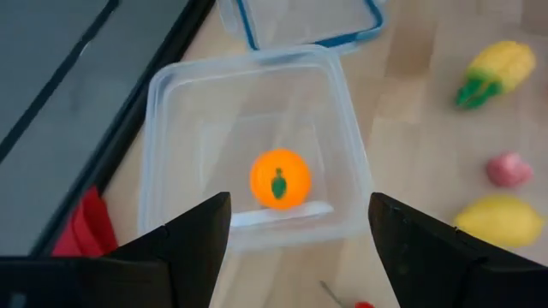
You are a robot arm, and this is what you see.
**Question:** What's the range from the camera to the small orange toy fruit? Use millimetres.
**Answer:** 219 mm

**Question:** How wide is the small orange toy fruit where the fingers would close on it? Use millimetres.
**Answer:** 50 mm

